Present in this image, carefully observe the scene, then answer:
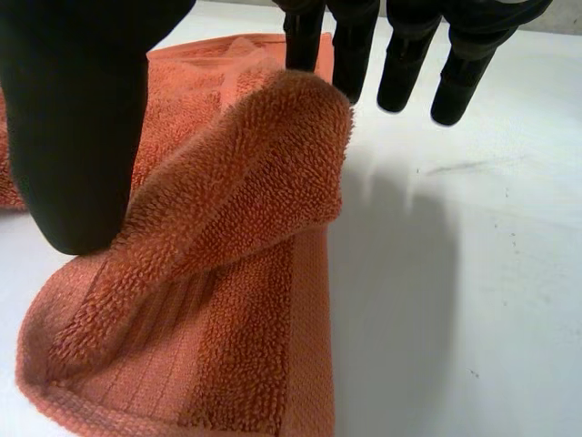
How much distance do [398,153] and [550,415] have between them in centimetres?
15.3

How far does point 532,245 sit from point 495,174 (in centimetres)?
6.1

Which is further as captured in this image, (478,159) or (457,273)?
(478,159)

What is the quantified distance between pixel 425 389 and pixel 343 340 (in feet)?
0.103

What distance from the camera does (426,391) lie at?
0.120 metres

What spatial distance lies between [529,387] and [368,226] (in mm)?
86

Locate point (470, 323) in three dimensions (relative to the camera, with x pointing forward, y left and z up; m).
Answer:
(0.137, -0.070, -0.042)

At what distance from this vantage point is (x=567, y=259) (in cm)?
16.1

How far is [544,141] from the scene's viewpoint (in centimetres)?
24.7

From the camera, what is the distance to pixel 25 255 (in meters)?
0.161

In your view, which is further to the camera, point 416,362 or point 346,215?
point 346,215

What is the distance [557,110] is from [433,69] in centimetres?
11.8

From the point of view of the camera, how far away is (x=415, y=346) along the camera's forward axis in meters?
0.130

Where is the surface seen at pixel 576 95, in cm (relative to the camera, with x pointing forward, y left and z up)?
(32.0, -26.1, 10.9)

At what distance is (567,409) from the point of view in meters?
0.117

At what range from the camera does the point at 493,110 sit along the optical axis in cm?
28.8

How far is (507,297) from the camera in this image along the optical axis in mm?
146

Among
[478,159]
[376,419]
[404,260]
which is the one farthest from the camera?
[478,159]

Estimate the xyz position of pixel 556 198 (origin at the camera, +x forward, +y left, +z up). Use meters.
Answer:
(0.193, -0.147, 0.009)

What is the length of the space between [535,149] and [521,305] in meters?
0.142

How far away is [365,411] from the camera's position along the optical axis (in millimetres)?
116

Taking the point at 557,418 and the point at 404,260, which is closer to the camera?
the point at 557,418

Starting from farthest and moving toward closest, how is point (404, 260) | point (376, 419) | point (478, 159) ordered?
1. point (478, 159)
2. point (404, 260)
3. point (376, 419)
